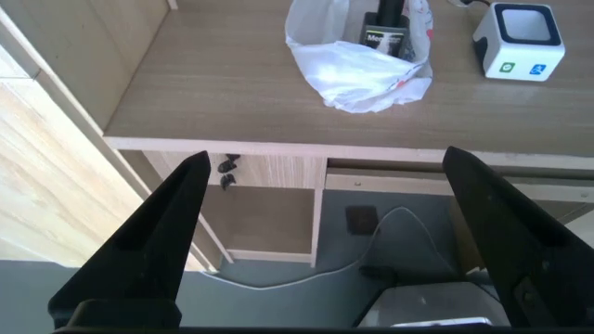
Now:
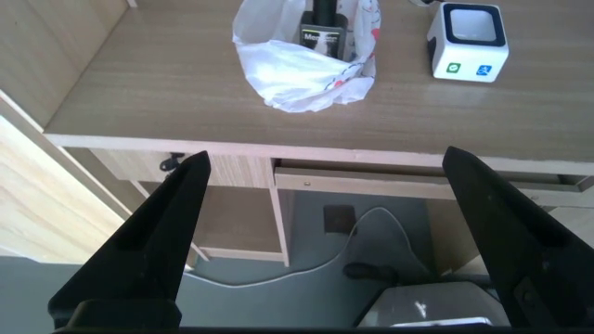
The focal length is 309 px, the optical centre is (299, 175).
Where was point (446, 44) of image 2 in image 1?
[502, 44]
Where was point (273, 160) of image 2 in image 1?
[328, 160]
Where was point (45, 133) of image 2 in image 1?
[104, 136]
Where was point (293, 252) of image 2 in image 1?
[320, 253]
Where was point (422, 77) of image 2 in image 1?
[474, 77]
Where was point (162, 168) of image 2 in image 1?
[220, 170]
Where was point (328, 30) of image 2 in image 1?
[392, 31]
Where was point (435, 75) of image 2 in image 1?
[488, 75]
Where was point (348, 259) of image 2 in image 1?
[371, 259]
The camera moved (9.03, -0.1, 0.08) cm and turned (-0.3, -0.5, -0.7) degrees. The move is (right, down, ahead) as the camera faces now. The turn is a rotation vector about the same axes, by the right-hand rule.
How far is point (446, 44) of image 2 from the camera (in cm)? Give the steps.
Same point in image 1: (502, 44)
Lens distortion: small
Without the rotation = (502, 44) rotated by (0.3, 0.5, 0.7) degrees = (508, 44)
Parallax in x = 508 − 446 = 62 px
Pixels from centre = 508 − 299 = 209 px
Depth = (focal length × move right − pixels from centre × move ahead) / parallax = (309 × 9.03 − 209 × 0.08) / 62 = (2790.27 − 16.72) / 62 = 2773.55 / 62 = 44.7 cm
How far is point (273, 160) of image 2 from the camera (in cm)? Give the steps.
Same point in image 1: (328, 160)
Lens distortion: small
Without the rotation = (328, 160) rotated by (0.3, 0.5, 0.7) degrees = (331, 159)
Parallax in x = 331 − 273 = 58 px
Pixels from centre = 331 − 299 = 32 px
Depth = (focal length × move right − pixels from centre × move ahead) / parallax = (309 × 9.03 − 32 × 0.08) / 58 = (2790.27 − 2.56) / 58 = 2787.71 / 58 = 48.1 cm
